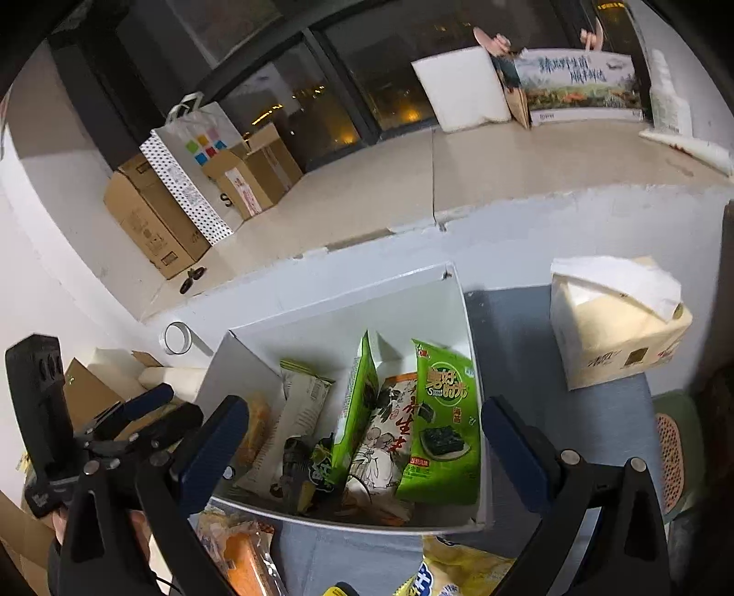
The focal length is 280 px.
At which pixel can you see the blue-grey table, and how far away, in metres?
(514,321), 0.289 metres

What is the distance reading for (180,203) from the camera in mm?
622

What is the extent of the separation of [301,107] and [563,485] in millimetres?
924

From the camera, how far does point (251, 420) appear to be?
0.28 m

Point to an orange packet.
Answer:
[243,554]

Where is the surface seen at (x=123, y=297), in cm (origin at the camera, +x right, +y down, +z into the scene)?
(-74.3, -6.1, 64.4)

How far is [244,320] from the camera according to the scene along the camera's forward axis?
509mm

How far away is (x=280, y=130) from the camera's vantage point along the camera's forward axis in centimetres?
71.4

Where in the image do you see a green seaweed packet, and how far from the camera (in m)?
[441,426], 0.200 m

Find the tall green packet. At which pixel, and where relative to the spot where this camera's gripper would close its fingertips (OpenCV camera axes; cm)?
[356, 413], offset (-0.6, 4.5, 10.1)

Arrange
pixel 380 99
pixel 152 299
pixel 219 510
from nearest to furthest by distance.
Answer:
pixel 219 510
pixel 380 99
pixel 152 299

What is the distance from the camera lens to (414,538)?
0.19 metres

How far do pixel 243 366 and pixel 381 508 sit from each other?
250 millimetres

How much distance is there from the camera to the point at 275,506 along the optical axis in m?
0.23

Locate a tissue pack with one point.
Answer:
(615, 321)

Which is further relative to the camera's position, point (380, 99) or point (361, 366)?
point (380, 99)

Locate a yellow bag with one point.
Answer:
(459,567)

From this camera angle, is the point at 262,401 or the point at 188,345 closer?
the point at 262,401

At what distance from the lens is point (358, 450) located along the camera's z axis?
0.693ft

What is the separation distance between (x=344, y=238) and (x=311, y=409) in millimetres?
207

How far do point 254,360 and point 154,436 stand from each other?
0.25 meters

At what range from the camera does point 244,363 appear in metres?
0.34

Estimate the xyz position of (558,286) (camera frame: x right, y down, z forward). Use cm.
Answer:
(18.0, -2.8, 21.2)
